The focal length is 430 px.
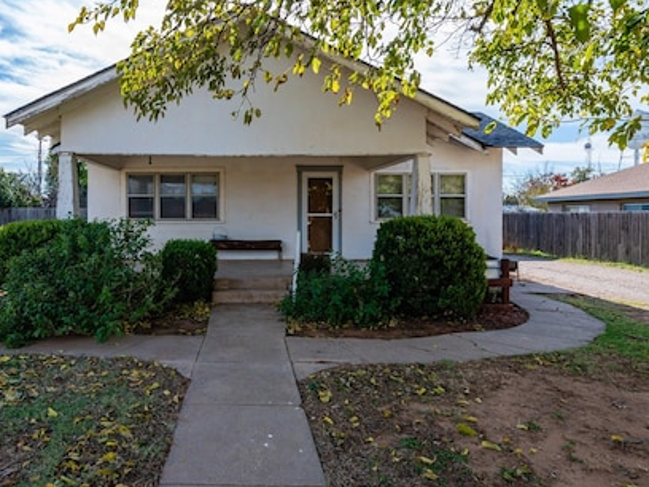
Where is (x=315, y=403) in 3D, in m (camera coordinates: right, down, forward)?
(-0.11, 1.44, 4.09)

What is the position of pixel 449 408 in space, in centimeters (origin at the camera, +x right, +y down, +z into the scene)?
(107, 145, 421)

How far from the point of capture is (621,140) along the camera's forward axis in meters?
4.43

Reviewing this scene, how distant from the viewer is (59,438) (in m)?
3.07

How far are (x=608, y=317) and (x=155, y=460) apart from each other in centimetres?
805

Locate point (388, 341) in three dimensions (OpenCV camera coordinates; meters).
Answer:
(0.82, 1.31, 6.21)

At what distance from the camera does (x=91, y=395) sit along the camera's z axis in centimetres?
387

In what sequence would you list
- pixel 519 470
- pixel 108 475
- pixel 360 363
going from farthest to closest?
pixel 360 363 > pixel 519 470 > pixel 108 475

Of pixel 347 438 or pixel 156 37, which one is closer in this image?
pixel 347 438

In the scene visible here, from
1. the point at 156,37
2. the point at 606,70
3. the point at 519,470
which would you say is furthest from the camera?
the point at 606,70

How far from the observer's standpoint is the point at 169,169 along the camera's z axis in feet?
33.6

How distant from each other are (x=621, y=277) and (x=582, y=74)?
981cm

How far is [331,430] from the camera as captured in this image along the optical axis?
11.8 ft

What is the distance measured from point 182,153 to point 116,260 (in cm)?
251

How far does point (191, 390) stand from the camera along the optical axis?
13.6 ft

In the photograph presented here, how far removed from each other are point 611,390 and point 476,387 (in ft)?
4.35

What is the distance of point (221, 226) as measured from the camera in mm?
10606

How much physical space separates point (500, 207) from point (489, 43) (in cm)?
643

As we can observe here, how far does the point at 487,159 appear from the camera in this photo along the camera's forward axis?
1238cm

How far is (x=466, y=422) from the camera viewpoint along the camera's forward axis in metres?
3.94

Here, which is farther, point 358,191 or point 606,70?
point 358,191

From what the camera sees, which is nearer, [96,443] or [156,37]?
[96,443]

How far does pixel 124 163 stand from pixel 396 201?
6972 mm
